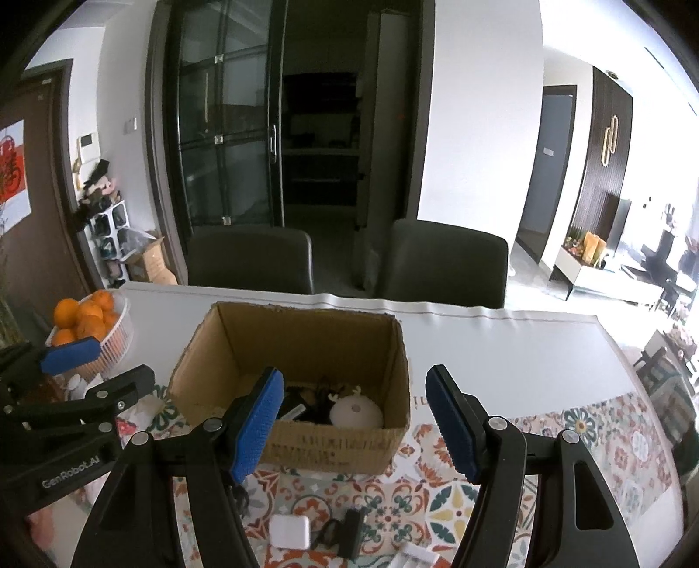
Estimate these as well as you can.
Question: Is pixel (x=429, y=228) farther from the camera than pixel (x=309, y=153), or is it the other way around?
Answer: pixel (x=309, y=153)

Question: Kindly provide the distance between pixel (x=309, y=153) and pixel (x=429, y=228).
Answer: 258.9 cm

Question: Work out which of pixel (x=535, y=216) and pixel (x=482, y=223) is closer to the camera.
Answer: pixel (x=482, y=223)

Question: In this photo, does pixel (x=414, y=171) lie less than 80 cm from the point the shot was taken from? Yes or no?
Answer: no

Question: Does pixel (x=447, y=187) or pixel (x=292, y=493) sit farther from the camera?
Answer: pixel (x=447, y=187)

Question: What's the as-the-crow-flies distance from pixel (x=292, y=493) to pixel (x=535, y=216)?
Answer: 394.1 cm

